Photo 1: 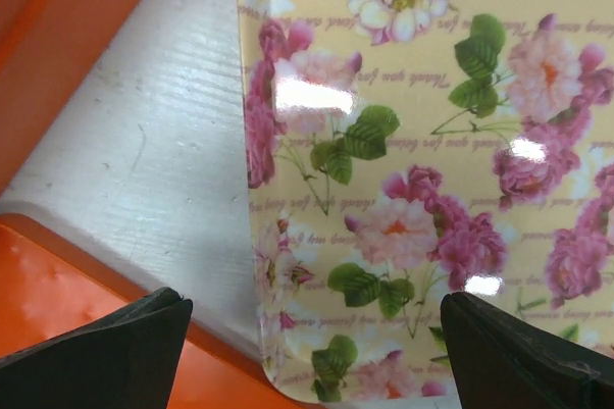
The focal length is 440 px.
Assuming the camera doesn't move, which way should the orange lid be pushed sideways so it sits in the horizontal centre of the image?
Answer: Right.
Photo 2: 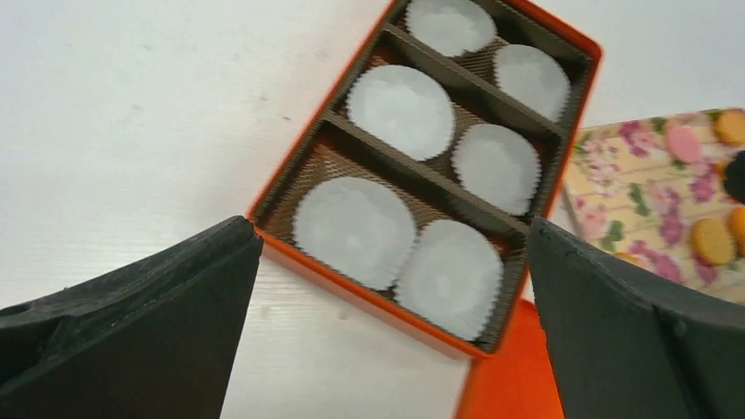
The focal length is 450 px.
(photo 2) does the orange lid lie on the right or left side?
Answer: Right.
